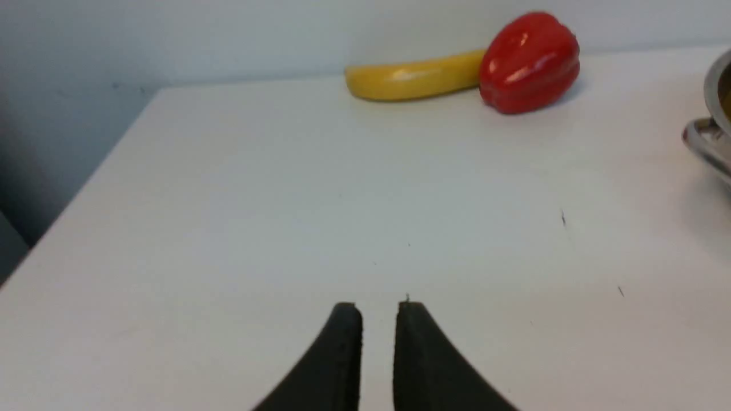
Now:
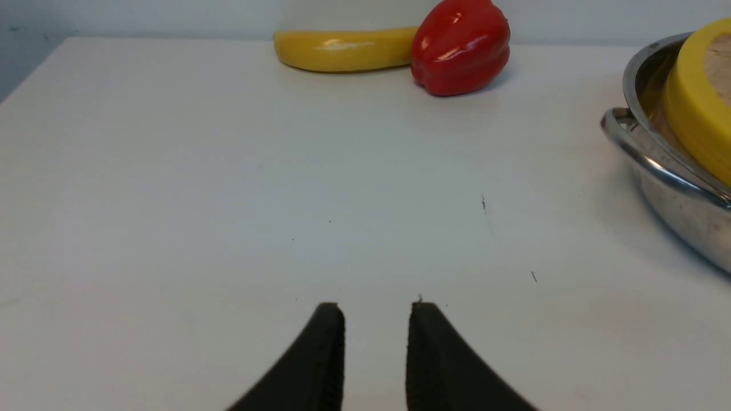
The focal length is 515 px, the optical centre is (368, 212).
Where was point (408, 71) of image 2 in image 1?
[476, 92]
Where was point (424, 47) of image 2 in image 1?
[491, 69]
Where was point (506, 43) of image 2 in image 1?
[576, 58]
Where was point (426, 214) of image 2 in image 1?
[505, 235]
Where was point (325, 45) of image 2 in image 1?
[394, 76]
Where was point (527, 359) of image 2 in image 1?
[620, 379]
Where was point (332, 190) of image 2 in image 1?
[410, 217]
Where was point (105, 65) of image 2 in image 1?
[196, 112]
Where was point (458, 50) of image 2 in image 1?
[526, 70]
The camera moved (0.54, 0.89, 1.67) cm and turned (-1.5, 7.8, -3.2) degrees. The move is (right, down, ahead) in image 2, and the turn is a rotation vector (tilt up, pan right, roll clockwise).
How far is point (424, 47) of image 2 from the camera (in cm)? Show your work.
Same point in image 1: (491, 69)
Lens distortion: small
With the camera's turn undone = (491, 69) rotated by (1.5, -7.8, 3.2) degrees = (427, 63)
Disparity in y = 63 - 47 = 16 px
Pixels from centre = 63 - 212 = -149 px
Depth = (focal length * move down - pixels from centre * move ahead) / disparity = (515 * 0.89 - (-149) * 1.67) / 16 = (458.35 - (-248.83)) / 16 = 707.18 / 16 = 44.2 cm
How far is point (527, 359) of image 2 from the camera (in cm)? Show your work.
Same point in image 1: (620, 379)
Lens distortion: small
With the camera's turn undone = (620, 379) rotated by (1.5, -7.8, 3.2) degrees = (528, 367)
Disparity in y = 367 - 359 = 8 px, too small to triangulate
Estimated depth ≈ 27.3 cm
